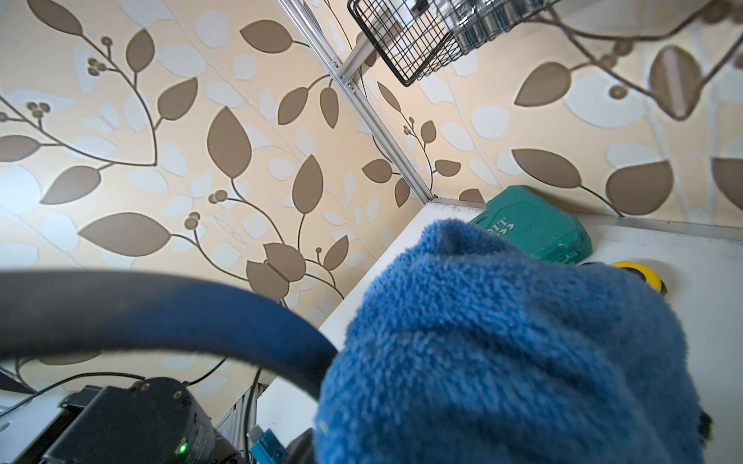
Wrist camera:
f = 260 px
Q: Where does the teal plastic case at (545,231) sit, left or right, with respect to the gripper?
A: Looks like right.
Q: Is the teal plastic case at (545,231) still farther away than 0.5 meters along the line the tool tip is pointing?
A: no
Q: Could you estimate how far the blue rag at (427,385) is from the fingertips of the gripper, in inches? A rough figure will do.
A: About 2 inches.
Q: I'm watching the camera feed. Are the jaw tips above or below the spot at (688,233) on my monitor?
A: The jaw tips appear below the spot at (688,233) in the frame.
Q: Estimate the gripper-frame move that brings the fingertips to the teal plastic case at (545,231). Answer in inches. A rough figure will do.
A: The gripper should go 10 inches to the right, 3 inches down and 11 inches forward.
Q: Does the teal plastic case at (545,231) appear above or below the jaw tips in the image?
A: In the image, the teal plastic case at (545,231) is above the jaw tips.
